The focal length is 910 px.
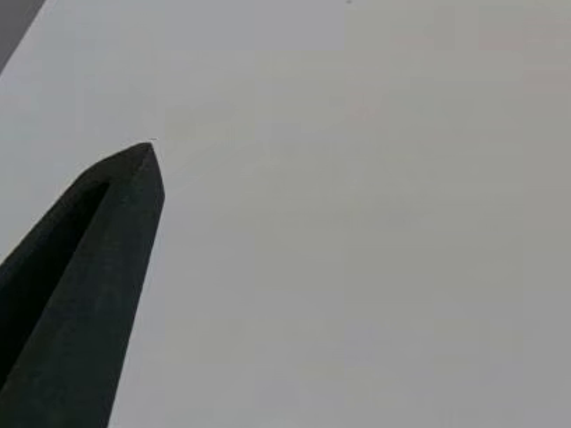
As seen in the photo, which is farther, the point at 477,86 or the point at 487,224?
the point at 477,86

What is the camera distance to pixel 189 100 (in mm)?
474

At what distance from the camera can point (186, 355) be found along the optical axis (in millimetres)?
352

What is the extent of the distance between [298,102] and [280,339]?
15.0cm

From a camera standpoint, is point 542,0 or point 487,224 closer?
point 487,224

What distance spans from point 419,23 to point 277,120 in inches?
4.28

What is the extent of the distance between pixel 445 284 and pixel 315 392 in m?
0.069

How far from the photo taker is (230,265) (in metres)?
0.384

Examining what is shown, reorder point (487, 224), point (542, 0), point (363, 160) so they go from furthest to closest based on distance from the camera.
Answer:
point (542, 0) > point (363, 160) > point (487, 224)

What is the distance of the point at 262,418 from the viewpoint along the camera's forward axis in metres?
0.326

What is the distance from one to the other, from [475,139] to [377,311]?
113mm

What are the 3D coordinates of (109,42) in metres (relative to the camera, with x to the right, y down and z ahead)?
(-0.094, -0.095, 0.523)

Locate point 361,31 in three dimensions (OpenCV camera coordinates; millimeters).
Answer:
(43, -101, 499)

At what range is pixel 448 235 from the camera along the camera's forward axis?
376 millimetres

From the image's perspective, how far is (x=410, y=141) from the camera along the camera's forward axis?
1.392 feet

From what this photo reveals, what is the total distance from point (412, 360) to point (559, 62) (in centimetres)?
20.3

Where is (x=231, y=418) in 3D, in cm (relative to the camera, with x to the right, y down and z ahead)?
(-1.8, 7.3, 32.9)

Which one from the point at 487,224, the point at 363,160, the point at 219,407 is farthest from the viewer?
the point at 363,160

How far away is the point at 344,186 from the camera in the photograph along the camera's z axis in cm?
40.8

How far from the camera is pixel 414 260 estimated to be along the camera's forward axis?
0.368 metres

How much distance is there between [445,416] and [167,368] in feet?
0.348

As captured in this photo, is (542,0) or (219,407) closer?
(219,407)

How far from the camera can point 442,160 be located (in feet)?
1.348
